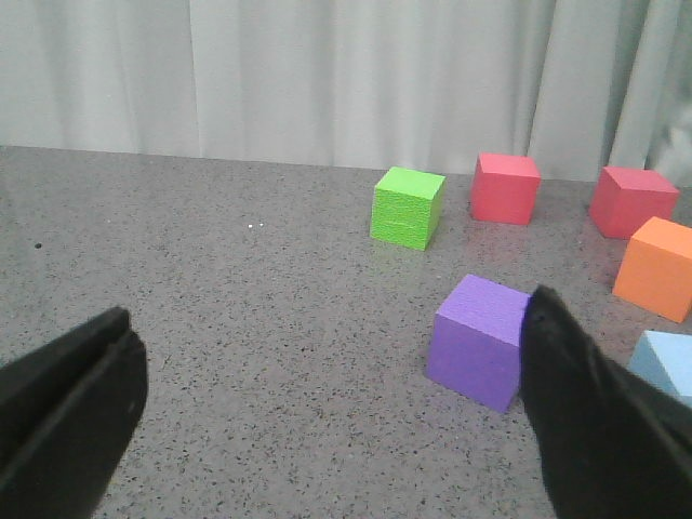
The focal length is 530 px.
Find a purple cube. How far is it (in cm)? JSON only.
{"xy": [474, 345], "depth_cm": 35.1}
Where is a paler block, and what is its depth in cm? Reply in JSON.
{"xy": [407, 204], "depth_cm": 52.6}
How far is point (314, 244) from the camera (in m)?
0.545
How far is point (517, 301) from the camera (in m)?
0.375
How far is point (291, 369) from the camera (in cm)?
39.0
